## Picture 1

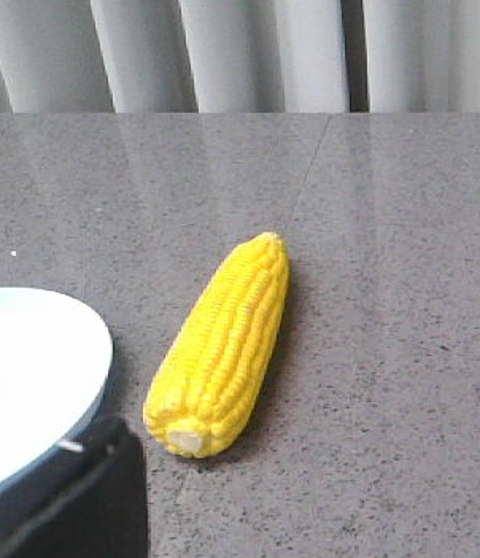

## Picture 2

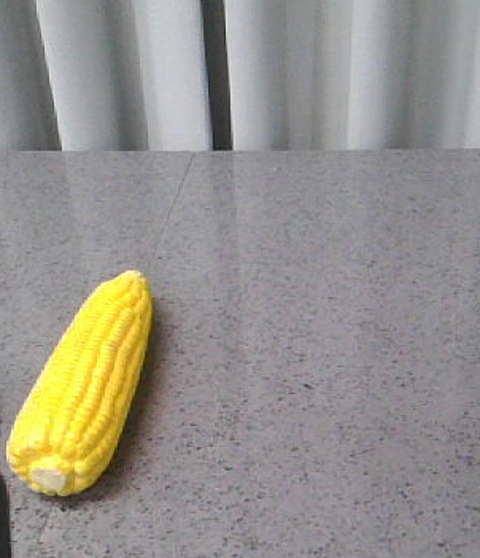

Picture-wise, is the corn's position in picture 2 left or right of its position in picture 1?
left

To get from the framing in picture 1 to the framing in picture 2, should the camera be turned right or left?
right

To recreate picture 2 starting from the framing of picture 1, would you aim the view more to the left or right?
right

